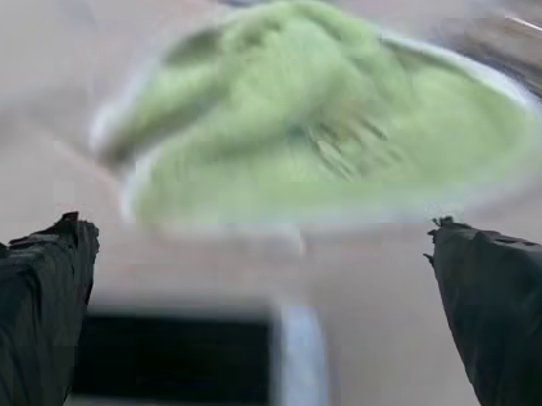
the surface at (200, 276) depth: 8.1 inches
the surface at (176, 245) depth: 8.7 inches
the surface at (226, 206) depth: 9.5 inches
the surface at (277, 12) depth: 12.7 inches
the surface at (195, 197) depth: 9.6 inches
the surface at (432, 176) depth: 10.1 inches
